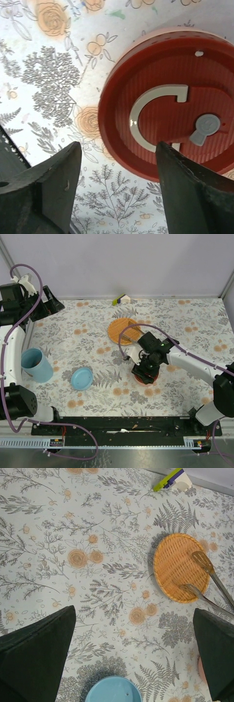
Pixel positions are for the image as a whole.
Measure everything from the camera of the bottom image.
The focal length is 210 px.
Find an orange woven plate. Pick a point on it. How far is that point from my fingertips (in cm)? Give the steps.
Where the fingertips would meet: pixel (133, 613), depth ≈ 14.9 cm
Orange woven plate: pixel (175, 566), depth ≈ 53.5 cm
Ahead = object depth - fingertip depth = 53.5 - 14.9 = 38.6 cm
Right of the fingertips ≈ 10.1 cm
Down from the fingertips ≈ -7.2 cm
Straight-line distance = √(ahead² + right² + down²) = √(38.6² + 10.1² + (-7.2)²) = 40.5 cm
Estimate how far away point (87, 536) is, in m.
0.446
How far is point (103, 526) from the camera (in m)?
0.464
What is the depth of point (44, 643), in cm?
10.2
